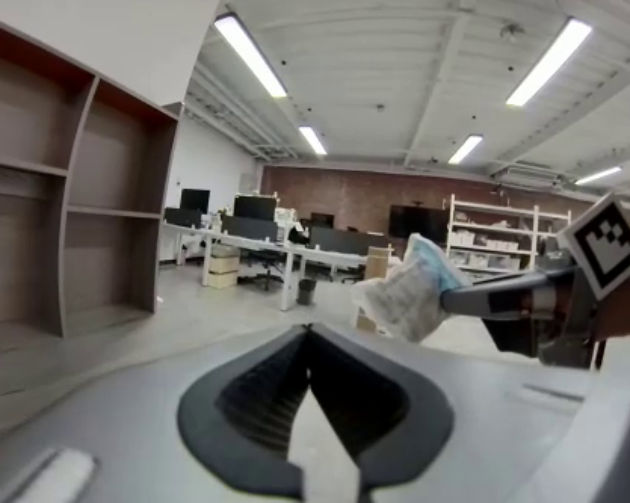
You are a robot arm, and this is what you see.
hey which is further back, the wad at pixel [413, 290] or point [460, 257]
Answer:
The farther one is point [460, 257].
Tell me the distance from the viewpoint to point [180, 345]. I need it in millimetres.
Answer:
Approximately 449 mm.
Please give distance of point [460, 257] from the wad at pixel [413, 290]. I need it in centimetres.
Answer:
That's roughly 472.5 cm.
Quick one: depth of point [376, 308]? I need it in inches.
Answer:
Roughly 9.3 in.
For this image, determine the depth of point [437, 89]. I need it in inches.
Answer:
Roughly 75.5 in.
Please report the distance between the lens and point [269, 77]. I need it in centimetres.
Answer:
The depth is 178.9 cm.
